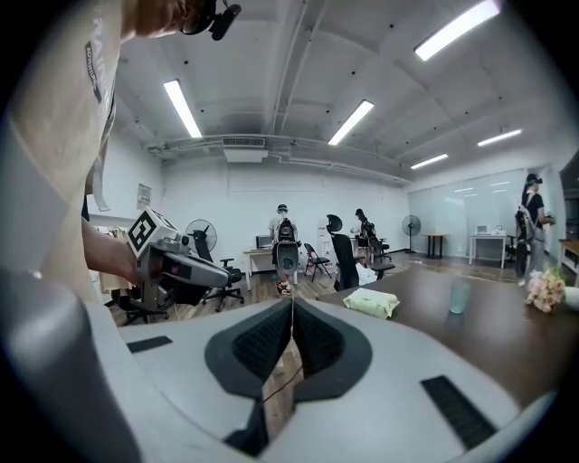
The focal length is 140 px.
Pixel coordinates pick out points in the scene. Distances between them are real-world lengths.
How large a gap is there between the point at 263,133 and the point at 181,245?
11.526ft

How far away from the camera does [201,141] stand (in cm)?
240.7

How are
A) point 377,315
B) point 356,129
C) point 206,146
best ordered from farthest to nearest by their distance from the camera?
point 356,129, point 206,146, point 377,315

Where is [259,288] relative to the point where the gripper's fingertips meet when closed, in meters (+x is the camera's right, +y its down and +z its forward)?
(-0.653, 1.038, 2.348)

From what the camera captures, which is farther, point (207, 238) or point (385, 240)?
point (385, 240)

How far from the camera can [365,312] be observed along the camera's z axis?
429mm

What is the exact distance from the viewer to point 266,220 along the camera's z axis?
3344 mm

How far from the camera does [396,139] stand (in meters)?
3.144

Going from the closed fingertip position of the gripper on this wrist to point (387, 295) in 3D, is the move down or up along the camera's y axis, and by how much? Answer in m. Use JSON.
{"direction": "down", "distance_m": 0.187}

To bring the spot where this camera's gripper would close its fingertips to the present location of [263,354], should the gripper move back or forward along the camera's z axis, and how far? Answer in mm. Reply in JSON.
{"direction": "back", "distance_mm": 39}

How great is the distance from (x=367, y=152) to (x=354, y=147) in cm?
47.9

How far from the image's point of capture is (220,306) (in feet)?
5.501

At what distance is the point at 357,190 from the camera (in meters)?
4.093

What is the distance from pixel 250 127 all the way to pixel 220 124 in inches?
26.35

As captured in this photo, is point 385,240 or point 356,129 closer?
point 356,129

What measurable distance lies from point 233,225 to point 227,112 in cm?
246.9

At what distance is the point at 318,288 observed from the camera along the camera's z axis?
7.859 ft

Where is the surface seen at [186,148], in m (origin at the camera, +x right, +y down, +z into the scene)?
(-2.444, -1.907, 2.355)

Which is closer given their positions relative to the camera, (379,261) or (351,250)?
(351,250)

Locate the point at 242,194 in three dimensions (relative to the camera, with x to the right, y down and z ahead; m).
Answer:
(-1.281, -0.922, 3.197)

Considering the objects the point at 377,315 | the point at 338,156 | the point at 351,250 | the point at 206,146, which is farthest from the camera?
the point at 338,156

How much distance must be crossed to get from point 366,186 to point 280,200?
3039 mm

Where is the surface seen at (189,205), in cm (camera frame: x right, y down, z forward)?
(-256.2, -64.7, 284.8)

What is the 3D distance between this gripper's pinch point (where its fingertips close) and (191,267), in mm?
152

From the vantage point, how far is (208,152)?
114.15 inches

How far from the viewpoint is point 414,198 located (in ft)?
13.987

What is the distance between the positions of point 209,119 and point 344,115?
9.608 ft
